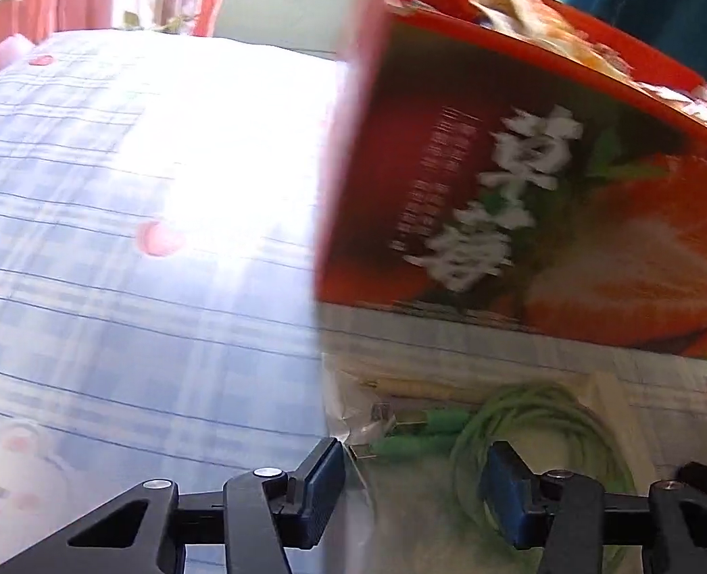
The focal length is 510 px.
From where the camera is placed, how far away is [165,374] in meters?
0.18

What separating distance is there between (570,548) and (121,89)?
15.08 inches

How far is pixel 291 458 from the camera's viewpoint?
0.549 feet

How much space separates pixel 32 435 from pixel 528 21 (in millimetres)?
265

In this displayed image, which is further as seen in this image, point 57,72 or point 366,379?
point 57,72

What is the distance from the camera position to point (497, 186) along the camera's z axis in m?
0.18

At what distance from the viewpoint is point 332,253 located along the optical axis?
201 mm

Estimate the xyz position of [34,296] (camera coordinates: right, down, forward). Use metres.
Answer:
(-0.138, 0.001, 0.187)

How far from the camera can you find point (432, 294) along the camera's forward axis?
218 millimetres

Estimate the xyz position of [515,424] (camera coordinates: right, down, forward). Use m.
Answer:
(0.063, 0.053, 0.184)

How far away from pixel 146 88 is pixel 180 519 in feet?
1.10

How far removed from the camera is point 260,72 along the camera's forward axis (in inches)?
15.51

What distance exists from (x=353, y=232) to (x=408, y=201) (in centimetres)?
2.5

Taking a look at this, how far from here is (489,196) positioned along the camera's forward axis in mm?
181

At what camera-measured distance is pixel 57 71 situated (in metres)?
0.33

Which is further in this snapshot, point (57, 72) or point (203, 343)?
point (57, 72)

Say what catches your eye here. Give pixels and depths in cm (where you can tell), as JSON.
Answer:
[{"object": "checked tablecloth", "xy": [85, 282], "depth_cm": 19.9}, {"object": "red strawberry-print box", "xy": [591, 215], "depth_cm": 18.4}, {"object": "coiled green cable", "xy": [517, 437]}]

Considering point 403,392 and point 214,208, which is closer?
point 403,392
